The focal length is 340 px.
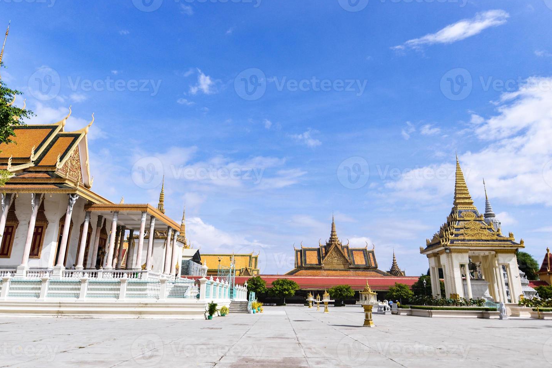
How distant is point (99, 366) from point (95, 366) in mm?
43

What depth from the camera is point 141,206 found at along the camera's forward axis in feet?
65.9

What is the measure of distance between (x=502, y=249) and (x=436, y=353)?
22742 mm

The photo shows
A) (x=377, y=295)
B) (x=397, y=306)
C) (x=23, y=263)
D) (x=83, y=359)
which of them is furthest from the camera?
(x=377, y=295)

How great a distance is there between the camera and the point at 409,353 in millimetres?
5824

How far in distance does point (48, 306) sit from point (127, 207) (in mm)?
6771

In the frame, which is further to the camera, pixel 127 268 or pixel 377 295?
pixel 377 295

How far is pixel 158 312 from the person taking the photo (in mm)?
14227

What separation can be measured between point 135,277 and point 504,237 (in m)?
24.5

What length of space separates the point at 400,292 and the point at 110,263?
34.5 meters

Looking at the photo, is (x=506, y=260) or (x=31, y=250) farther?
(x=506, y=260)

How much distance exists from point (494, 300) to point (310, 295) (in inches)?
658

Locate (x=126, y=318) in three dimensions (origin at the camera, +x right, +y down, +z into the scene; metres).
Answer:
(-6.10, 5.47, 13.98)

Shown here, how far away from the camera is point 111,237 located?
2026 centimetres

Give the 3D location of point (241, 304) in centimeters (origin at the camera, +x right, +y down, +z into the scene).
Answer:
(-225, 796, 2262)

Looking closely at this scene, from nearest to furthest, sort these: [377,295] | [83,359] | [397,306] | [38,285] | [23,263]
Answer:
1. [83,359]
2. [38,285]
3. [23,263]
4. [397,306]
5. [377,295]

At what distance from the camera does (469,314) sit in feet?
67.3

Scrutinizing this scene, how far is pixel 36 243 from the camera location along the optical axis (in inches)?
786

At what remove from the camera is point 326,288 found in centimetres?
4651

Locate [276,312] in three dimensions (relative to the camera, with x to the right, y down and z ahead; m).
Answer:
(0.03, 9.19, 24.61)

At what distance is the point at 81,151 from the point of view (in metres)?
24.7

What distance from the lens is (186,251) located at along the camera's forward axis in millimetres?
51680
